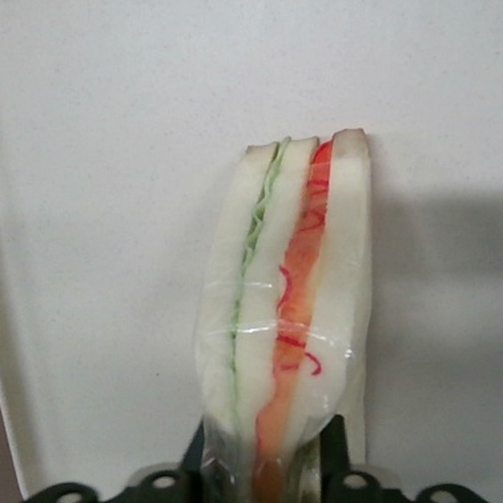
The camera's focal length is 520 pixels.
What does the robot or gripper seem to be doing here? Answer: It seems to be gripping or picking up a wrapped sandwich-like item.
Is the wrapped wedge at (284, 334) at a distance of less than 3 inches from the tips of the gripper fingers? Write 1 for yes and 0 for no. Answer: 1
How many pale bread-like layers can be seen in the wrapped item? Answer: Three
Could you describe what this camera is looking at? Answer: An object that looks like a sandwich wedge in clear wrapping stands upright, with pale layers and green and orange-red fillings between them. Black gripper parts are visible along the bottom edge, on either side of it. Behind it is a plain, pale surface with a soft shadow on the right.
